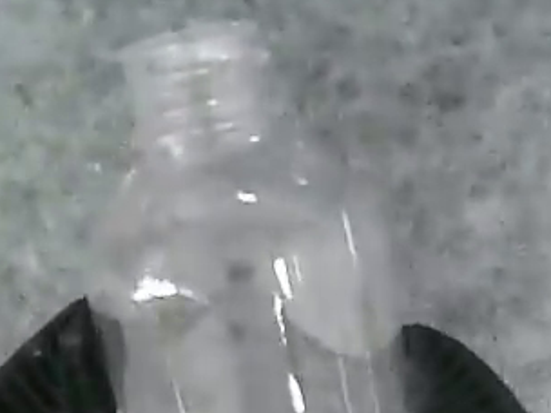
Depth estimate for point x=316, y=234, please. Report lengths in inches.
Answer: Approximately 4.8 inches.
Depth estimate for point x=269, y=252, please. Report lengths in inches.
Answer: Approximately 4.7 inches.
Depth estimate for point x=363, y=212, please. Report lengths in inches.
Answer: Approximately 5.0 inches.
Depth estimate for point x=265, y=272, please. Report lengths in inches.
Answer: Approximately 4.8 inches.
